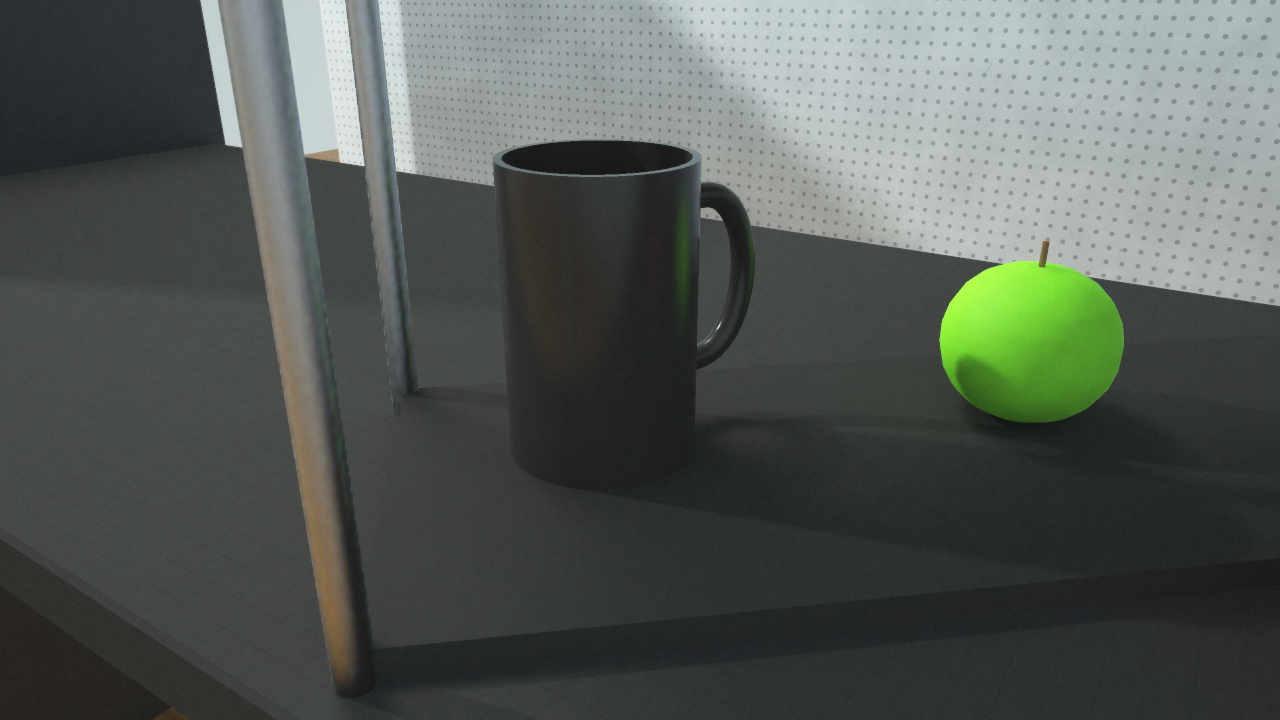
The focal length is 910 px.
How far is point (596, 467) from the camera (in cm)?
32.1
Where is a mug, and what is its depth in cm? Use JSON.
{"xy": [609, 305], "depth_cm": 29.8}
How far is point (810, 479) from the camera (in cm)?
33.2
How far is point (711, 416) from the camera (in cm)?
37.9
